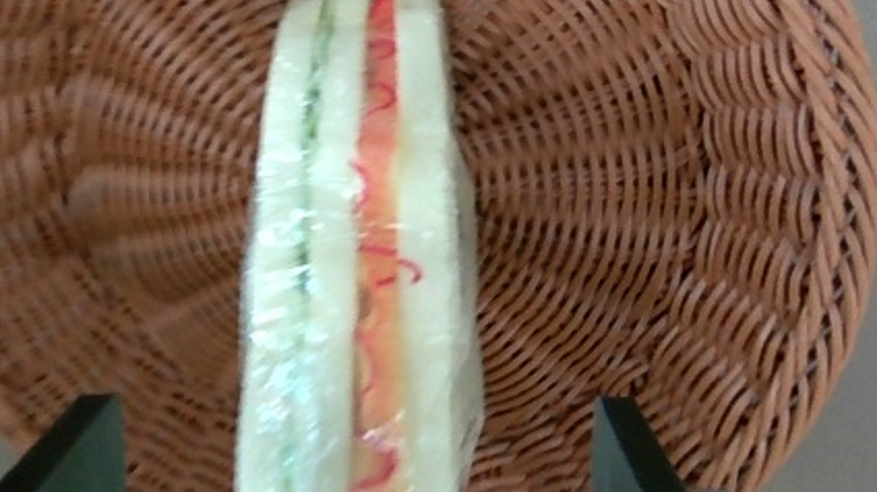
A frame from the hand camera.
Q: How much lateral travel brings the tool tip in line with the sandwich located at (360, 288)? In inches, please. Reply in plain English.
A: Close to 0.1 inches to the left.
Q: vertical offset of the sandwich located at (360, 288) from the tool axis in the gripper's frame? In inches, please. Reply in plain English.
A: Around 0.6 inches up, I think.
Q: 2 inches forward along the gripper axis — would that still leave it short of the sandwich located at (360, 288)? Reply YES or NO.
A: NO.
